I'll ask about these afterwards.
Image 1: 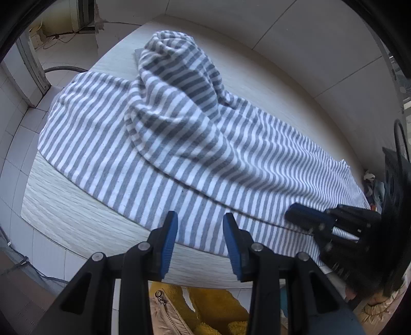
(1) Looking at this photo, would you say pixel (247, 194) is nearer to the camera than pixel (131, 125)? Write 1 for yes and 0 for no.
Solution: 0
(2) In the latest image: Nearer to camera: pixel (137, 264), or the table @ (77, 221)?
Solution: It looks like pixel (137, 264) is nearer.
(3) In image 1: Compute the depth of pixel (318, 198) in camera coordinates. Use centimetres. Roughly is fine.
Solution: It's roughly 20 centimeters from the lens.
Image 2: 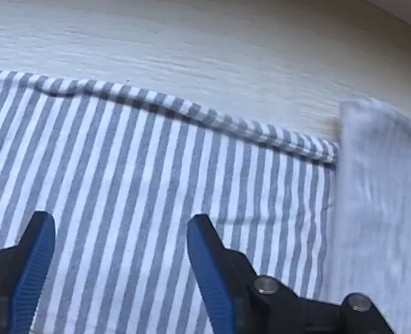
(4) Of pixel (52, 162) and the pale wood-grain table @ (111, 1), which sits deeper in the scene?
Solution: The pale wood-grain table @ (111, 1) sits farther back.
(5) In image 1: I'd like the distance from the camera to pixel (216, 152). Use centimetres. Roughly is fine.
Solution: Maybe 15 centimeters.
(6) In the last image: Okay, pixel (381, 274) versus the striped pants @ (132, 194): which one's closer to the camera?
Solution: The striped pants @ (132, 194) sits closer.
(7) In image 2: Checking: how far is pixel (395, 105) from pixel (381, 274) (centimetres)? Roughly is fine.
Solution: 15 centimeters
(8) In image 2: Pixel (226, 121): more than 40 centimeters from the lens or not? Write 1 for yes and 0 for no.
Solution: 0
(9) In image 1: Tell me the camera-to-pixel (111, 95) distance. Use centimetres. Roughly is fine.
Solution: Pixel (111, 95) sits about 14 centimeters away.
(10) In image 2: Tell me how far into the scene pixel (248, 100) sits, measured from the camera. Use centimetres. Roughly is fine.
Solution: I'd estimate 22 centimeters.
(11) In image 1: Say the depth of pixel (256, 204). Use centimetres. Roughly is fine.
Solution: Depth: 17 centimeters.
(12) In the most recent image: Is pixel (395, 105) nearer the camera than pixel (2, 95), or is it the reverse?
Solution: Pixel (2, 95) is nearer the lens.
